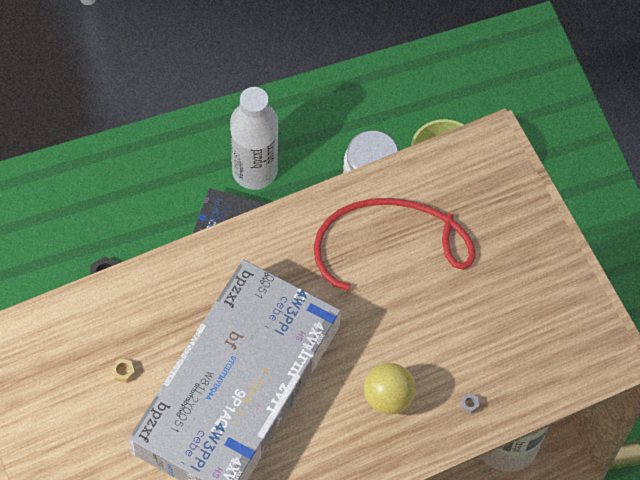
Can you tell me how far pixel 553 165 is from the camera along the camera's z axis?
6.831ft

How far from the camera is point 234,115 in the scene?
6.418ft

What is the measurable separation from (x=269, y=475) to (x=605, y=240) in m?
0.773

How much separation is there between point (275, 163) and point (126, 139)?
182 millimetres

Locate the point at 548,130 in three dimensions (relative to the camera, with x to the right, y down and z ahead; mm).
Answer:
(266, -128, 2101)

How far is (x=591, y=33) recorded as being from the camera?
10.037ft

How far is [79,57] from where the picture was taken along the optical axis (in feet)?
9.878

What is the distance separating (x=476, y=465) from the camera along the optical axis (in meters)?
1.656

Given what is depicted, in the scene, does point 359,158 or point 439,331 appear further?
point 359,158

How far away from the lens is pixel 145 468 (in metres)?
1.384

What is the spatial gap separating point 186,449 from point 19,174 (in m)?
0.780

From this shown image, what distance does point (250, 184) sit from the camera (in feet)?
6.716

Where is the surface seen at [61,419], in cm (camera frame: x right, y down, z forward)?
(-20.0, 13.9, 139.9)

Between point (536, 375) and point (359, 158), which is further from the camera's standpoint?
point (359, 158)

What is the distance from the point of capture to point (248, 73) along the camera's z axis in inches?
118.39

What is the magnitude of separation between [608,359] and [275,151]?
0.665 metres

